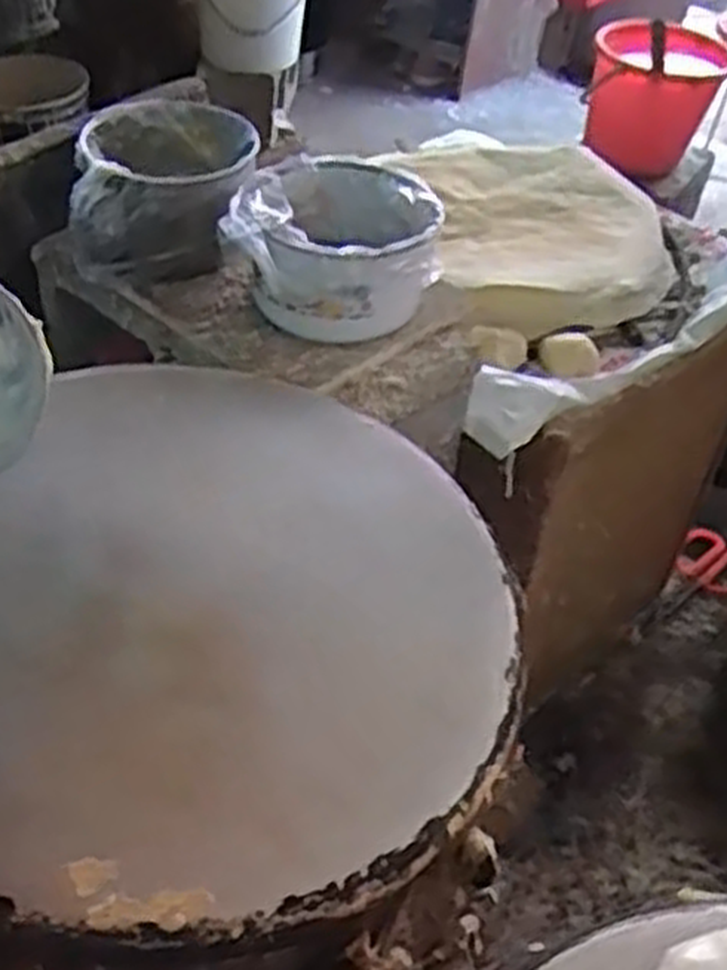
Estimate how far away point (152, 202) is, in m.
0.836
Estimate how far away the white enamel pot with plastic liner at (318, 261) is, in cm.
83.0
